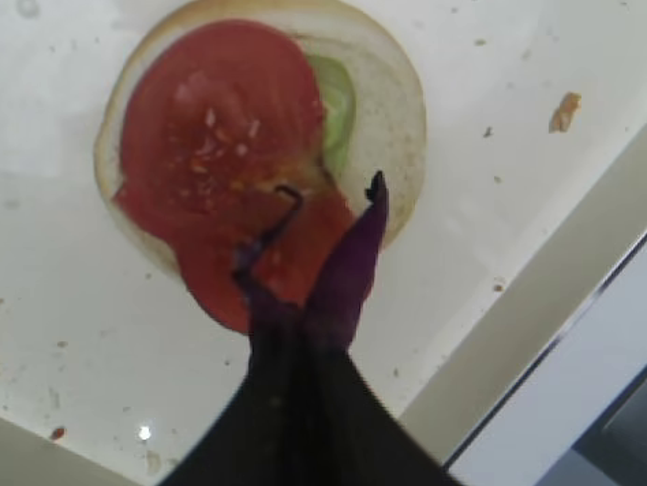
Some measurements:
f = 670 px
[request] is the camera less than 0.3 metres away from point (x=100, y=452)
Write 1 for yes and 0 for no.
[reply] 1
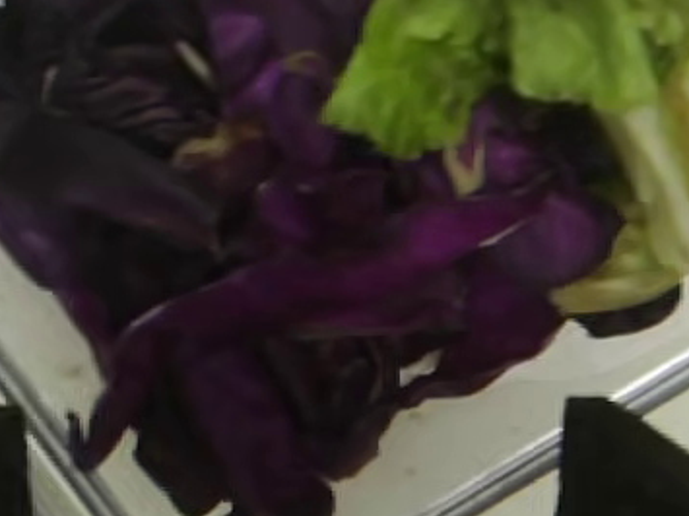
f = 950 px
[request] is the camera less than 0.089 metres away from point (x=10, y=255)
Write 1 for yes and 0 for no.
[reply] 0
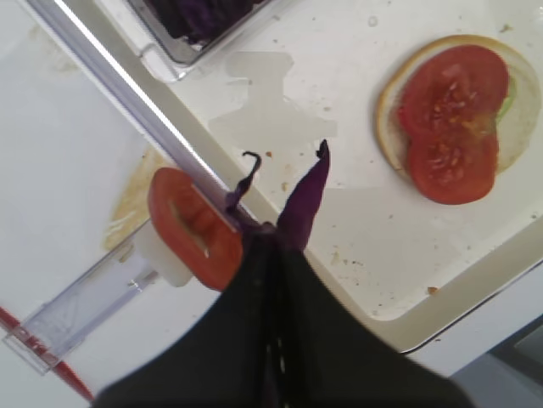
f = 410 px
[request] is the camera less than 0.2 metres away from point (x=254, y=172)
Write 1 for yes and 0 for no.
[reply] 0
